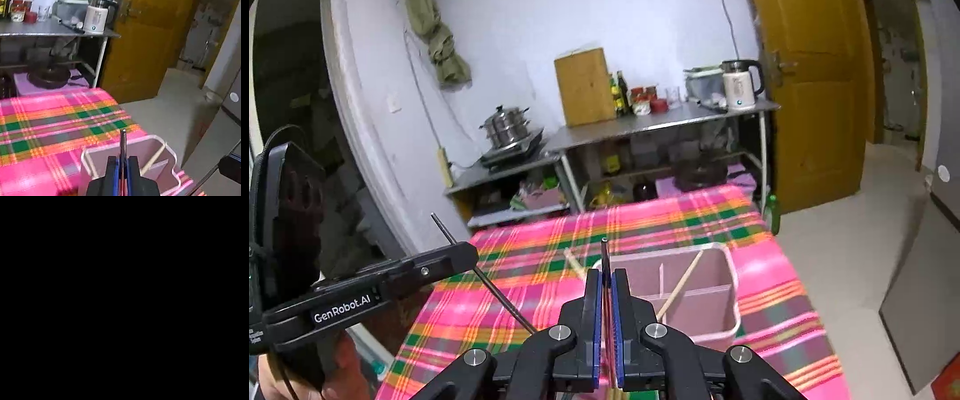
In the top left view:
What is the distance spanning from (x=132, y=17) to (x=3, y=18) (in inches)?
38.66

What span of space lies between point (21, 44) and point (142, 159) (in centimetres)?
137.4

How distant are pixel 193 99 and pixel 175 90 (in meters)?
0.268

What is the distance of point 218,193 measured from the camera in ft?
3.892

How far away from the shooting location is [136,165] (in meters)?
0.107

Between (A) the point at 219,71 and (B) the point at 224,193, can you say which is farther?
(A) the point at 219,71

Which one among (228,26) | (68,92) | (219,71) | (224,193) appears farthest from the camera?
(219,71)

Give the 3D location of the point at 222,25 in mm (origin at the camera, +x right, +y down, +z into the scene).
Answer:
(1983, -1462, 3456)

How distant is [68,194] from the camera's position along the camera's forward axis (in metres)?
0.350

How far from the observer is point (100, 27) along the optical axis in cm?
130.4

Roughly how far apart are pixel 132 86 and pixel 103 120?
143.4cm

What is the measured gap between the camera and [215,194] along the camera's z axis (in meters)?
1.209

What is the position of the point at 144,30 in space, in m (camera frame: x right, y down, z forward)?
(0.204, -0.580, 1.671)

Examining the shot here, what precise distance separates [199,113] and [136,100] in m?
0.839

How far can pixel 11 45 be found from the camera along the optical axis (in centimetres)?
130.4

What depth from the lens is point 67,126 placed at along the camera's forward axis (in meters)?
0.521

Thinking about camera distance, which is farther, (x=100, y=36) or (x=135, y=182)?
(x=100, y=36)

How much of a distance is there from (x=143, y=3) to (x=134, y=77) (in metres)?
0.710

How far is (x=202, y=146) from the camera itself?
49.81 inches

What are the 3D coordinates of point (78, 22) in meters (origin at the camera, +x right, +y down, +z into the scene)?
(-0.309, -0.550, 1.395)

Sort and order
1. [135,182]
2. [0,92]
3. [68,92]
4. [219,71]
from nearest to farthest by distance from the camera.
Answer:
[135,182], [68,92], [0,92], [219,71]

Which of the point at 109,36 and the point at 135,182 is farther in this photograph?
the point at 109,36

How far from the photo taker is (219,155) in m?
1.151
